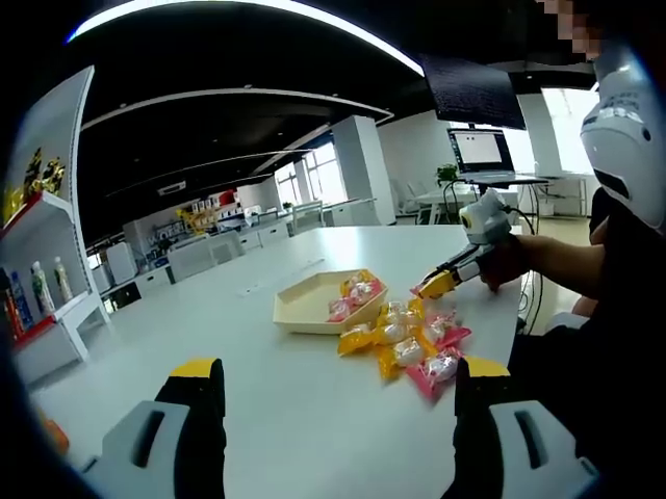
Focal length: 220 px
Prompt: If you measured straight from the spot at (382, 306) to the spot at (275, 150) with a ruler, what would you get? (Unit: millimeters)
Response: Straight line: 5770 mm.

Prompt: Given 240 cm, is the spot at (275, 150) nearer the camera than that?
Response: no

